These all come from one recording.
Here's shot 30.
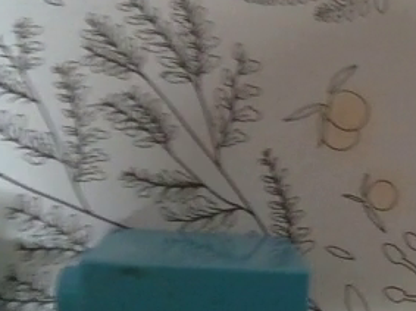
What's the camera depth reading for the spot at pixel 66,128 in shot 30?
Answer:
Measured from the camera, the spot at pixel 66,128 in shot 30 is 5.0 inches away.
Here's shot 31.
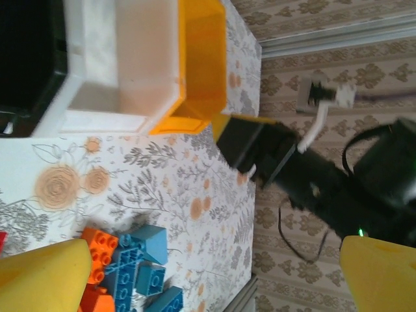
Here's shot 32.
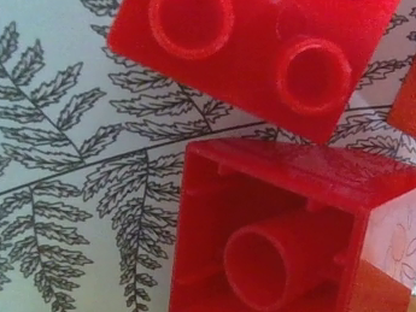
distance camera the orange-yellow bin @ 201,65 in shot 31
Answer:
The distance from the camera to the orange-yellow bin @ 201,65 in shot 31 is 14.8 inches.
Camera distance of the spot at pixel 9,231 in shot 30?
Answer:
Along the camera's viewing axis, the spot at pixel 9,231 in shot 30 is 5.1 inches out.
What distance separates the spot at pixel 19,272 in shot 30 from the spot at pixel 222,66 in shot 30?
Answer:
In the real scene, the spot at pixel 19,272 in shot 30 and the spot at pixel 222,66 in shot 30 are separated by 2.5 inches, point to point.
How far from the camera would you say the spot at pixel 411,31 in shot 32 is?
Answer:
The distance from the camera to the spot at pixel 411,31 in shot 32 is 3.1 inches.
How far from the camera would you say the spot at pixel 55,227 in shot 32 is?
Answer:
The z-distance from the camera to the spot at pixel 55,227 in shot 32 is 3.3 inches.
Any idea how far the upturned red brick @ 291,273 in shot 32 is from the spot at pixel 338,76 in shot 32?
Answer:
Taking depth into account, the upturned red brick @ 291,273 in shot 32 and the spot at pixel 338,76 in shot 32 are 1.1 inches apart.
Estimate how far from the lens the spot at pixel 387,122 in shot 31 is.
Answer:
The depth of the spot at pixel 387,122 in shot 31 is 25.7 inches.
